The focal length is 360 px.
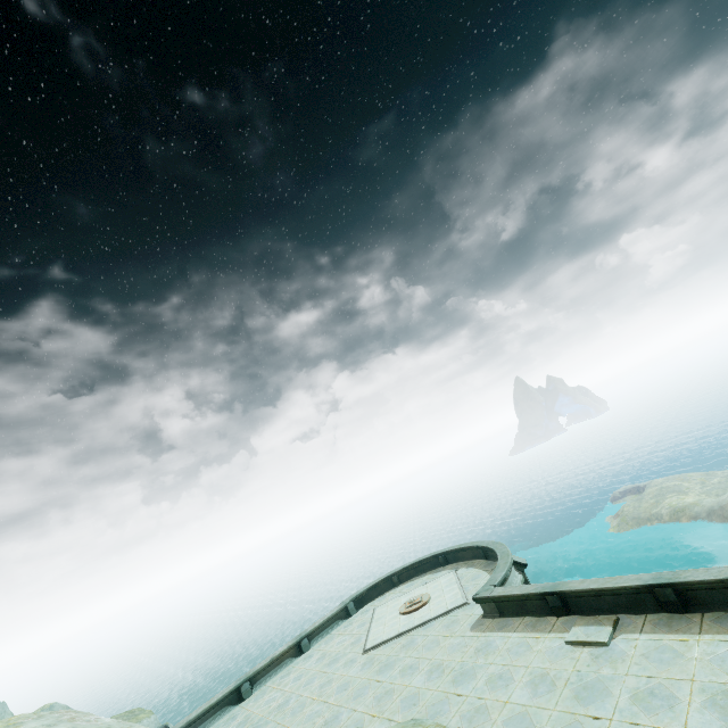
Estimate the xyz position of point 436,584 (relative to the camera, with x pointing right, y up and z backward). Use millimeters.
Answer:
(4397, -13398, -22156)

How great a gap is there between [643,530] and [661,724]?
44.5 metres

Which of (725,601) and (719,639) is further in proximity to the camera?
(725,601)

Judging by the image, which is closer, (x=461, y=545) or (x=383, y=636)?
(x=383, y=636)

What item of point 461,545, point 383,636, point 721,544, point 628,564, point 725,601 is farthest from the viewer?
point 628,564

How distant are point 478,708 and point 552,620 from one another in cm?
438

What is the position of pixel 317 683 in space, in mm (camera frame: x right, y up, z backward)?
(-2150, -14888, -16984)

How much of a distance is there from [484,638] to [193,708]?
303 feet

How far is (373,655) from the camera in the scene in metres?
17.0

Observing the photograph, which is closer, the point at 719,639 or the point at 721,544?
the point at 719,639

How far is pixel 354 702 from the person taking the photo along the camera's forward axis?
14.0 m

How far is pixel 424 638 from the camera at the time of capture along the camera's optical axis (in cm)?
1638

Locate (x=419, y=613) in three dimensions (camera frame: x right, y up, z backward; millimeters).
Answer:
(2889, -13076, -19062)

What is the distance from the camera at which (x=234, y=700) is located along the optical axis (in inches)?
738

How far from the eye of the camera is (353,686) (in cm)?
1523

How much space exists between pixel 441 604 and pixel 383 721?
7545mm

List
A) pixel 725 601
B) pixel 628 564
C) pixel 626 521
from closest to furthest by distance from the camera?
pixel 725 601
pixel 628 564
pixel 626 521

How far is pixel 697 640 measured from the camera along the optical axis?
31.1 ft

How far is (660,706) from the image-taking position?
8.22 metres

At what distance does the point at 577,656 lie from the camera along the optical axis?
10922mm

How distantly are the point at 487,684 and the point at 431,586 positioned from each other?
11.1 m

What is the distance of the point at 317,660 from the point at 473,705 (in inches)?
464

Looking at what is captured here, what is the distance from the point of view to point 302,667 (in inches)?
773
